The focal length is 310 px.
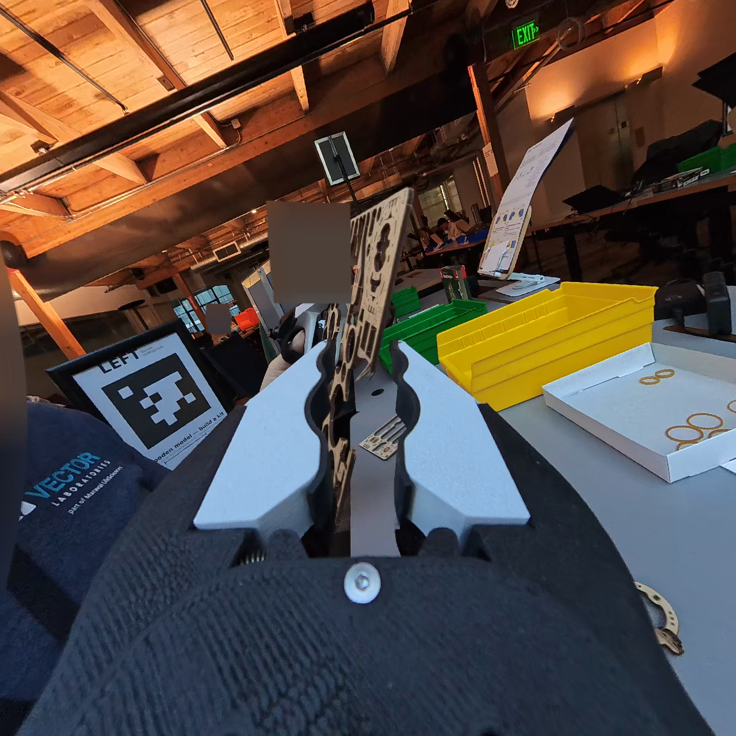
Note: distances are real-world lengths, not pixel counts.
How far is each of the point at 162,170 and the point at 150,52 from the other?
2.047 metres

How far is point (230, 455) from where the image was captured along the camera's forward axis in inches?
3.06

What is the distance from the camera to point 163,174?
14.354ft

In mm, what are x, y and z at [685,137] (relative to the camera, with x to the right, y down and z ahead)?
(2382, -1726, 2316)

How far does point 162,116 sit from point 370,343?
167.11 inches

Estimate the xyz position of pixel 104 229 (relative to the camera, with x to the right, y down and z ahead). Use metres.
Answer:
(-3.902, -2.057, 4.572)

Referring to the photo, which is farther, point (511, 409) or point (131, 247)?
point (131, 247)

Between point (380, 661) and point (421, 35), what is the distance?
6.085 metres

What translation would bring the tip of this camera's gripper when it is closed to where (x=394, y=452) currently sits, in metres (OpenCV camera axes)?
(0.045, 0.152, 0.354)

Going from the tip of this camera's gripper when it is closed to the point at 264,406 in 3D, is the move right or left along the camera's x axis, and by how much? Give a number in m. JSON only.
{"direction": "left", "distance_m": 0.030}

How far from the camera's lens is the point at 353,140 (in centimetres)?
447.7

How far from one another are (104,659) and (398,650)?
0.043m

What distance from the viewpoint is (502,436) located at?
0.271 feet

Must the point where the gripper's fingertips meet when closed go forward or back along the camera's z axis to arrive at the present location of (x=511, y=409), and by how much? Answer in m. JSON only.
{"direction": "forward", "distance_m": 0.338}

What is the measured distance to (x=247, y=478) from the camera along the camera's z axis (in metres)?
0.072

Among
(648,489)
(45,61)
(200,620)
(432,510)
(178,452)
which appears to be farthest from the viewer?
(45,61)

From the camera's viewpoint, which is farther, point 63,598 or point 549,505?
point 63,598

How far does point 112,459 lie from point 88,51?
4168 millimetres

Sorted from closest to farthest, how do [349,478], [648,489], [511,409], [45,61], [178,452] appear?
1. [349,478]
2. [648,489]
3. [511,409]
4. [178,452]
5. [45,61]

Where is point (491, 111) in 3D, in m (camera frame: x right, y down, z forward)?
(1.780, -3.701, 4.459)

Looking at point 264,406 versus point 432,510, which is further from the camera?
point 264,406

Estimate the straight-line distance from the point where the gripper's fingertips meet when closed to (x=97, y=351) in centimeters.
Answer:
73.3

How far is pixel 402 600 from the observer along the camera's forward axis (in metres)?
0.048

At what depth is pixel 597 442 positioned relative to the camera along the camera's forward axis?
0.365m

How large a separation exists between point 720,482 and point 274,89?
17.940ft

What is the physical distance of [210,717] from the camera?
0.038m

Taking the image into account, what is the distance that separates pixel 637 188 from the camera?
2046 mm
